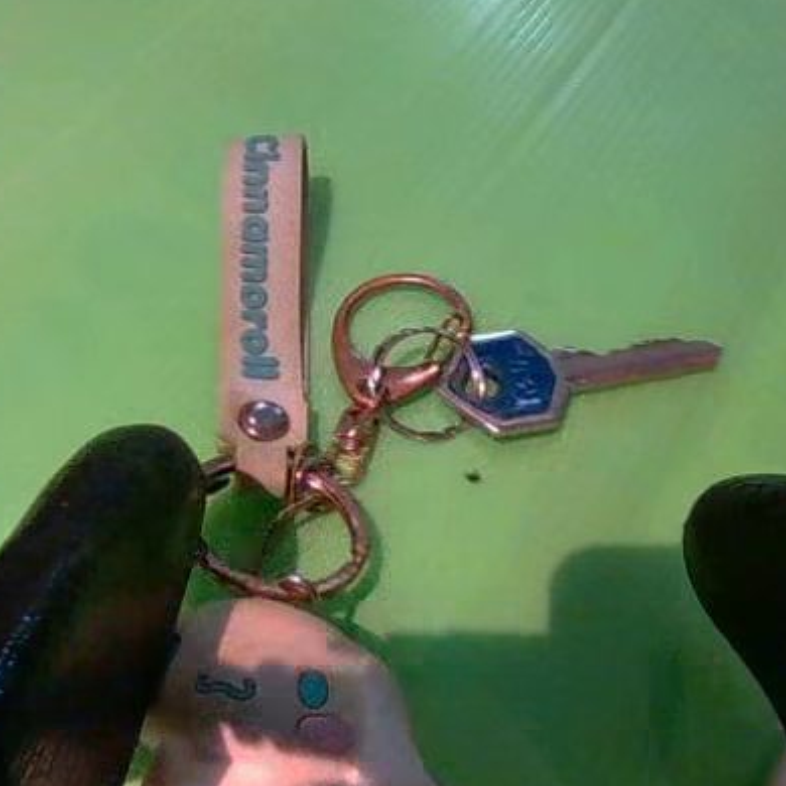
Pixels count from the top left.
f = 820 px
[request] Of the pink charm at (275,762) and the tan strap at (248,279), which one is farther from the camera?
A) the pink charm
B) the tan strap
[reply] B)
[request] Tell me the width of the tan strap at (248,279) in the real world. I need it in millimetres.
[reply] 13 mm
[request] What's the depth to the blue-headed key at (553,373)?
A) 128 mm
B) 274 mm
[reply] A)
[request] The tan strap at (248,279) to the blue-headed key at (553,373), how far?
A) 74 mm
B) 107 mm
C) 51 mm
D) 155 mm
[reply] C)
